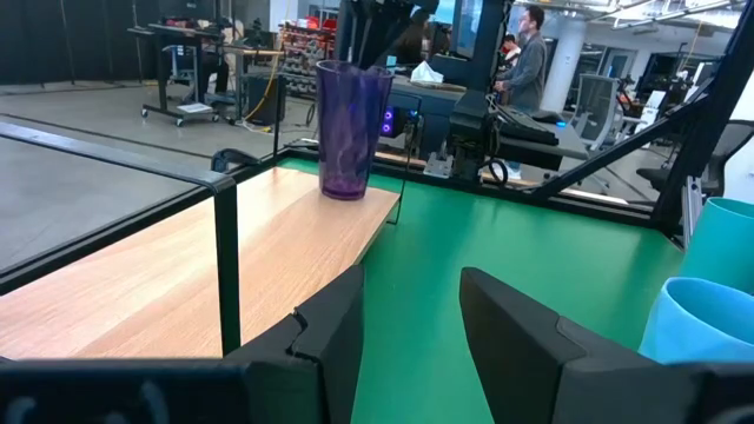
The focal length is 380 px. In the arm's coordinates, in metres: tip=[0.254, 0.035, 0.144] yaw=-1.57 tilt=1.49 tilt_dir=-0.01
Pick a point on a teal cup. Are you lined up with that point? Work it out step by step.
Teal cup: pixel (719, 260)
Spot straight below the gripper: below the picture
Offset right in the picture ≈ 0.335 m
Offset up in the picture ≈ 0.226 m
Picture right, in the arm's axes = (cos(yaw), sin(yaw)) = (cos(-1.57), sin(-1.57)) = (0.001, -1.000)
Picture up, in the arm's axes = (-sin(yaw), cos(yaw)) = (1.000, 0.001)
Move = offset right * picture right + offset up * picture up = 0.335 * (0.001, -1.000) + 0.226 * (1.000, 0.001) = (0.226, -0.335) m
Goal = tip + move = (0.254, 0.035) + (0.226, -0.335) = (0.480, -0.300) m
Length of the move = sqrt(0.226^2 + (-0.335)^2) = 0.404 m
Lined up (within 0.02 m)? 0.404 >= 0.02, so no
